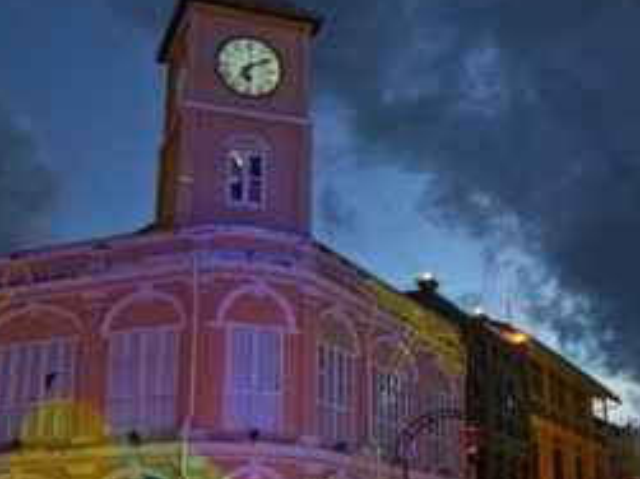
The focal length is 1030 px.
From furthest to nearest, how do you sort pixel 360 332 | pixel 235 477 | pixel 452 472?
pixel 452 472, pixel 360 332, pixel 235 477

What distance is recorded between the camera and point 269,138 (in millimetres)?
31891

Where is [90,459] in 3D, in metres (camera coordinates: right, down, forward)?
(-6.14, 5.93, 27.91)

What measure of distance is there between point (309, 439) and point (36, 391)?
8.08m

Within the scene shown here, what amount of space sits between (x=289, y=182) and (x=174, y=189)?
3.51 metres

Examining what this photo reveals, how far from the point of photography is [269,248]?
28132 mm

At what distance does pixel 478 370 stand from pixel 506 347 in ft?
14.8

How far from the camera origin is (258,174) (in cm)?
3153

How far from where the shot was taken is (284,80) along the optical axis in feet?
107

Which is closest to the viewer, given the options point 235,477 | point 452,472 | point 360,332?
point 235,477

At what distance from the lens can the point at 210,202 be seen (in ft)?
101

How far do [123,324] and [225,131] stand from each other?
22.2ft

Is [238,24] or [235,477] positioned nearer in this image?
[235,477]

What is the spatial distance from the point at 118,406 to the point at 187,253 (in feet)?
14.9

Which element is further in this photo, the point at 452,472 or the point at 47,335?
the point at 452,472

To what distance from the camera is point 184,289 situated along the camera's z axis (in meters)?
27.7

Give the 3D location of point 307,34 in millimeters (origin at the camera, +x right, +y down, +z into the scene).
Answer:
(-389, -6537, 33359)

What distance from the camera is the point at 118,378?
93.0 feet

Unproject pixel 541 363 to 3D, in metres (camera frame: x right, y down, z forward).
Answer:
(11.66, 6.50, 53.62)

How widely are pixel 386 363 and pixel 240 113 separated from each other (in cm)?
916

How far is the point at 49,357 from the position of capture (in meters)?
29.7

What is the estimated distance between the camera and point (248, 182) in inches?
1234

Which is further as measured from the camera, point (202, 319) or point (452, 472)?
point (452, 472)
